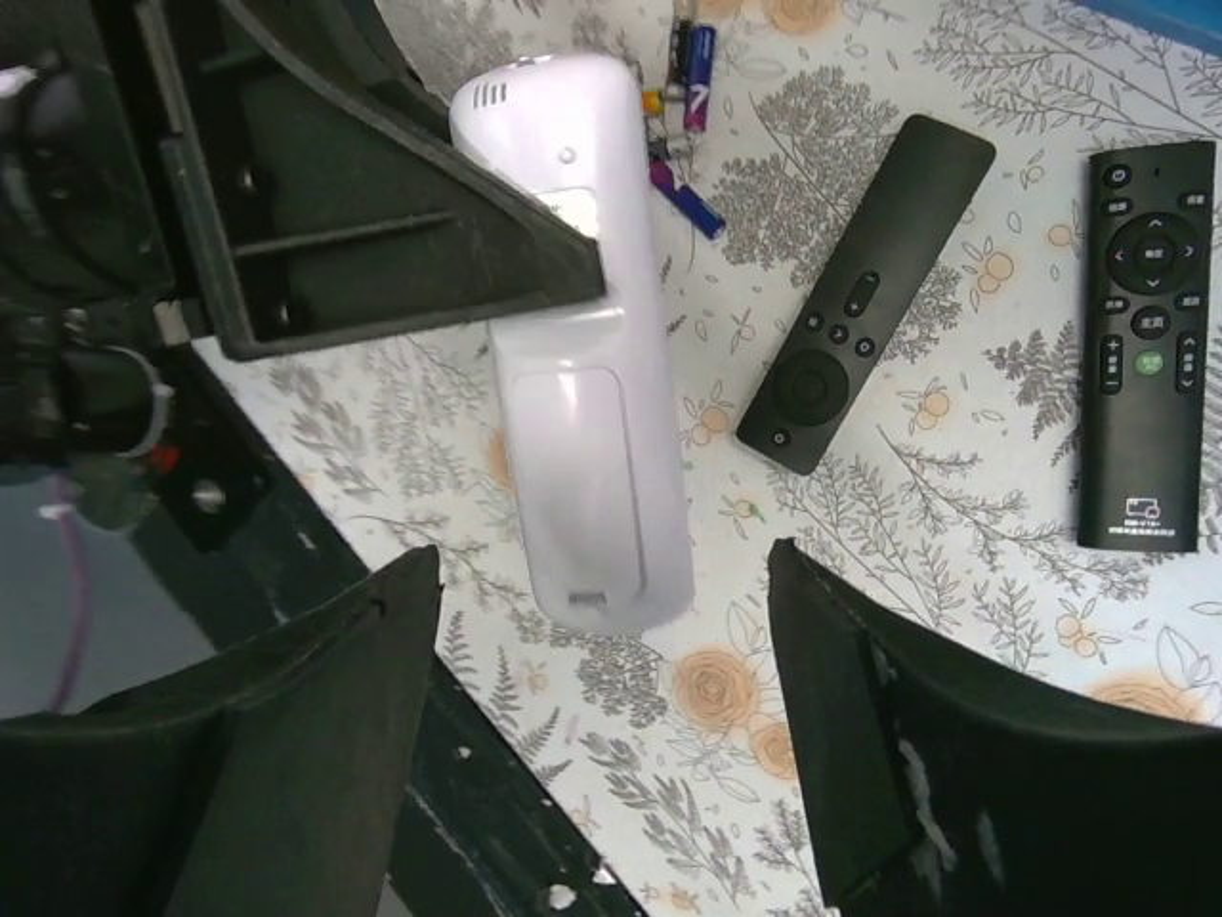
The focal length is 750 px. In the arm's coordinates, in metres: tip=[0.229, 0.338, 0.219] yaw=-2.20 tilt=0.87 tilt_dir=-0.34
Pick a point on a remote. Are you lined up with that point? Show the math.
Remote: pixel (930, 172)
Spot straight below the gripper: (659, 535)
Error right in the picture ≈ 0.070 m
Error up in the picture ≈ 0.128 m
Picture right, in the arm's axes = (cos(yaw), sin(yaw)) = (cos(-2.20), sin(-2.20)) = (-0.589, -0.808)
Picture up, in the arm's axes = (-sin(yaw), cos(yaw)) = (0.808, -0.589)
Move = error right × picture right + error up × picture up = 0.070 × (-0.589, -0.808) + 0.128 × (0.808, -0.589) = (0.062, -0.132) m
Target = tip + move = (0.229, 0.338) + (0.062, -0.132) = (0.291, 0.206) m
Distance to move = √(0.062² + (-0.132)²) = 0.146 m
Lined up (within 0.02 m)? 0.146 ≥ 0.02, so no
